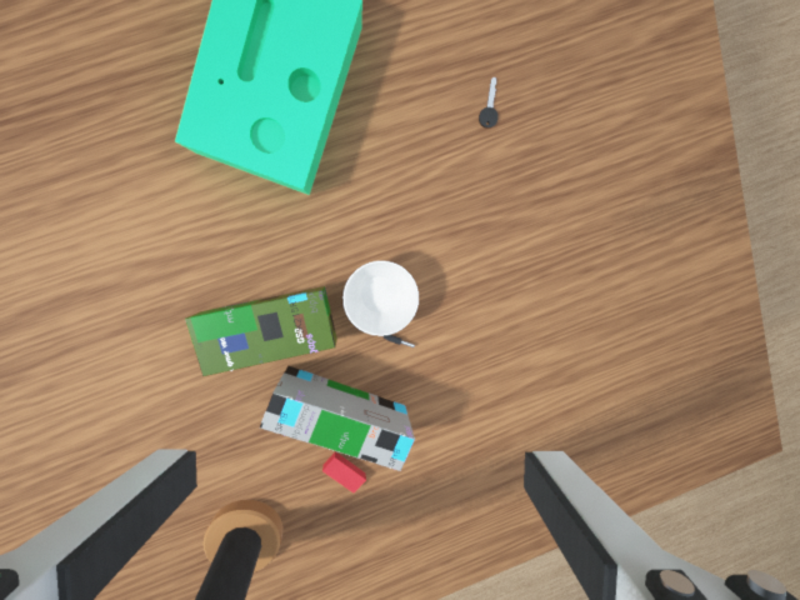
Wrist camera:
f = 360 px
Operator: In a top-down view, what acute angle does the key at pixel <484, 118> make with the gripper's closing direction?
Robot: roughly 74°
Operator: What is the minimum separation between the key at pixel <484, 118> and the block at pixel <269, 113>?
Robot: roughly 150 mm
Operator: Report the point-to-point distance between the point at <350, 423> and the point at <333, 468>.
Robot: roughly 116 mm
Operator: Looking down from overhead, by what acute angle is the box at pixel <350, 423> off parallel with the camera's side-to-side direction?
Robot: roughly 23°
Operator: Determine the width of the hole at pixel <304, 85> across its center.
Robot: roughly 30 mm
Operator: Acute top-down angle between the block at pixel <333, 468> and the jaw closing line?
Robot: roughly 41°
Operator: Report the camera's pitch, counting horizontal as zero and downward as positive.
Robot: roughly 78°
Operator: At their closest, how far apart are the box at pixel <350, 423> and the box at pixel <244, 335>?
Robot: roughly 19 mm
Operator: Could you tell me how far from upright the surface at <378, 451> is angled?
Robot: roughly 90°
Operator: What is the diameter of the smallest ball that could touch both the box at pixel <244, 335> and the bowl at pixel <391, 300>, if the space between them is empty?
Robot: roughly 19 mm
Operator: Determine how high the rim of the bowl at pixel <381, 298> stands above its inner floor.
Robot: roughly 30 mm
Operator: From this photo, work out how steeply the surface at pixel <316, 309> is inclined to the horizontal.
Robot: roughly 0°
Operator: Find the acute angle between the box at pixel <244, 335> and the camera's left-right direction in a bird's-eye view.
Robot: roughly 11°
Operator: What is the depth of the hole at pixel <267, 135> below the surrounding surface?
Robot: roughly 6 mm
